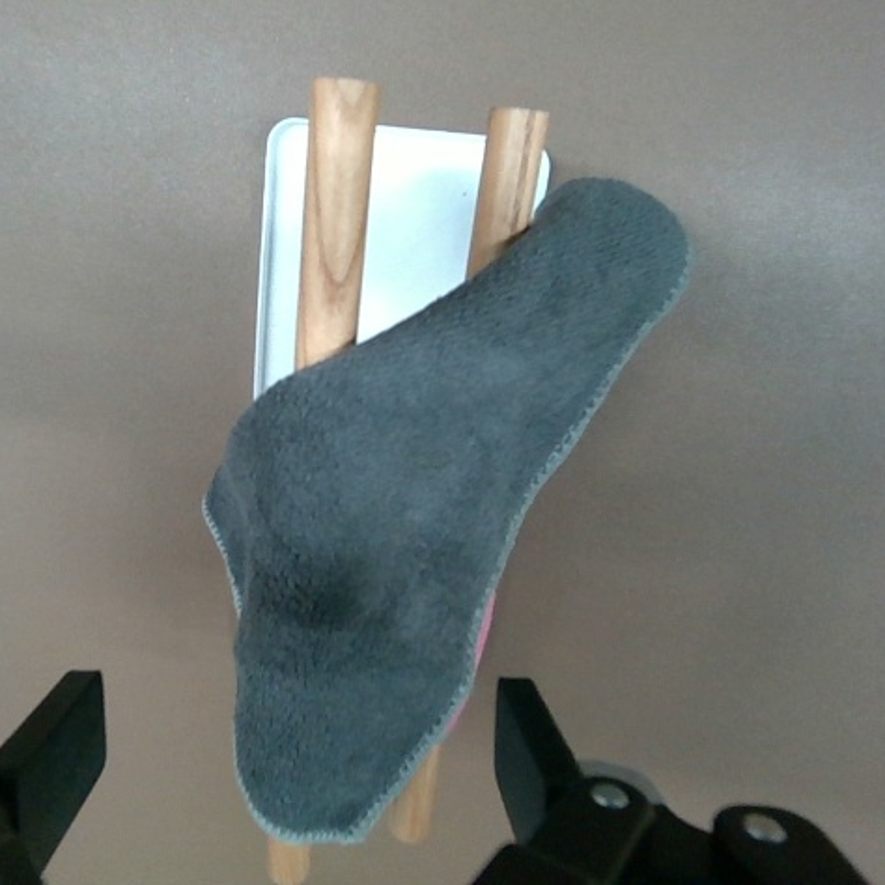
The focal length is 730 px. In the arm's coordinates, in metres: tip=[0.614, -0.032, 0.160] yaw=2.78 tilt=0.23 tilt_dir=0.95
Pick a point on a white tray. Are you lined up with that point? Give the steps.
White tray: pixel (424, 170)
Spot straight below the gripper: (313, 644)
Error right in the image ≈ 0.034 m
Error up in the image ≈ 0.124 m
Image right, in the arm's axes = (cos(yaw), sin(yaw)) = (cos(2.78), sin(2.78)) = (-0.935, 0.354)
Image up, in the arm's axes = (-sin(yaw), cos(yaw)) = (-0.354, -0.935)
Move = error right × image right + error up × image up = 0.034 × (-0.935, 0.354) + 0.124 × (-0.354, -0.935) = (-0.076, -0.104) m
Goal = tip + move = (0.614, -0.032) + (-0.076, -0.104) = (0.538, -0.136) m
Length of the move = √((-0.076)² + (-0.104)²) = 0.129 m
Lined up (within 0.02 m)? 0.129 ≥ 0.02, so no
